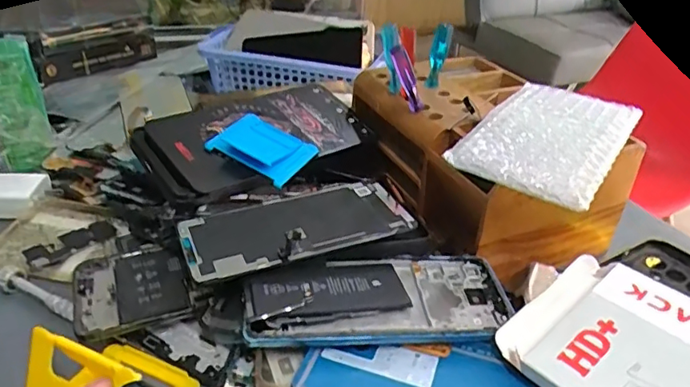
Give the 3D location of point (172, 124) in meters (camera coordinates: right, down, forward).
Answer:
(-0.146, -0.059, 0.474)

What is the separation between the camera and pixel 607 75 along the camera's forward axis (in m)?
1.321

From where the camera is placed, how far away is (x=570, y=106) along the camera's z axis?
412 mm

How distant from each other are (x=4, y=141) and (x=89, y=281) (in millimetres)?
186

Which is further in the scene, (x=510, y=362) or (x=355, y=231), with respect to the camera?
(x=355, y=231)

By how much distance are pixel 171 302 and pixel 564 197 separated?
0.257 meters

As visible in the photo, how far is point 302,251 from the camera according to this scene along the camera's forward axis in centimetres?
35.3

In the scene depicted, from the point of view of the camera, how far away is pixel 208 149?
42.7 centimetres

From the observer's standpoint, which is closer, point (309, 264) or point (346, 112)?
point (309, 264)

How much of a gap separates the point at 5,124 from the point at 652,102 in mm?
1261

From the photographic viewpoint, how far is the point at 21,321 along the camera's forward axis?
39.3cm

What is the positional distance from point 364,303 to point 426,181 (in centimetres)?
13.2

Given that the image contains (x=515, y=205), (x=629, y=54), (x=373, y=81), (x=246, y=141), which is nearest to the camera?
(x=515, y=205)

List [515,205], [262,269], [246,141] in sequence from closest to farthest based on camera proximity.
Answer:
[262,269] → [515,205] → [246,141]

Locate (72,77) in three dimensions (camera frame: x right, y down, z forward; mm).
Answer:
(-331, -141, 677)

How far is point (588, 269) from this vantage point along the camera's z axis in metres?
0.348

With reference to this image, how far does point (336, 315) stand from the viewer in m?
0.331

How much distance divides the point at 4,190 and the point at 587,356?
45.3 cm

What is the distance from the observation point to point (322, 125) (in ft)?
1.595

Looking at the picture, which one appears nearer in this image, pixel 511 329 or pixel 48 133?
pixel 511 329

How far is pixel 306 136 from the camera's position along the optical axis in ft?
1.527

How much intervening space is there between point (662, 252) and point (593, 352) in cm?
13.2

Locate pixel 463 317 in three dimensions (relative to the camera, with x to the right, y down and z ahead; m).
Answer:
(0.072, 0.076, 0.339)
